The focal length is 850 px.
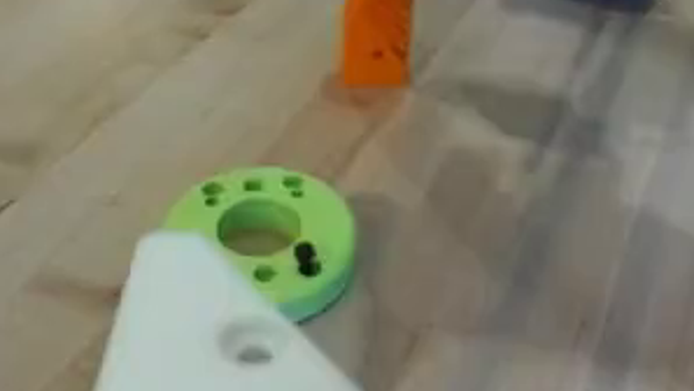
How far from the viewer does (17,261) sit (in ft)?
1.30

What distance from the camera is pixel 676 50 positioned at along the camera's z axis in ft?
1.83

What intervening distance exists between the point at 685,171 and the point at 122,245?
300 mm

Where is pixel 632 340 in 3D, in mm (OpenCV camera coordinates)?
(124, 63, 374)

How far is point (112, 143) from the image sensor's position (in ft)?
1.52

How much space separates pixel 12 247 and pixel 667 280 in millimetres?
308

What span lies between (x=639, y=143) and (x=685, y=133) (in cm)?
3.2

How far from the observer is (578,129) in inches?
19.18

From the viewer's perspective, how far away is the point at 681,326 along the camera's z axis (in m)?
0.38

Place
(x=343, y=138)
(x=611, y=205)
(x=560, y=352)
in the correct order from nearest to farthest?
(x=560, y=352) → (x=611, y=205) → (x=343, y=138)

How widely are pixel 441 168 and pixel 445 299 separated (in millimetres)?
93

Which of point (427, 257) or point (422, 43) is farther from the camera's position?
point (422, 43)

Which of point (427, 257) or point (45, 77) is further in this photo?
point (45, 77)

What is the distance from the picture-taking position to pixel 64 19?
56.0cm

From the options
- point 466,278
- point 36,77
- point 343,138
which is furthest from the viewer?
point 36,77

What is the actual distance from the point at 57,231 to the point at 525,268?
22.4 centimetres

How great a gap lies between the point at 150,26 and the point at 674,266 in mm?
356

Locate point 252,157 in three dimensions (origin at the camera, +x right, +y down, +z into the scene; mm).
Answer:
(-51, -21, 459)

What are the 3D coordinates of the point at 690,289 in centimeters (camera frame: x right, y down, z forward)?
(16.0, 4.4, 39.8)

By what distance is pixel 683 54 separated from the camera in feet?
1.81

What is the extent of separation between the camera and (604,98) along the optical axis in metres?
0.51

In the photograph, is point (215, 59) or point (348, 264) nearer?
point (348, 264)

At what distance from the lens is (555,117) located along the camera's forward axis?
49.6cm
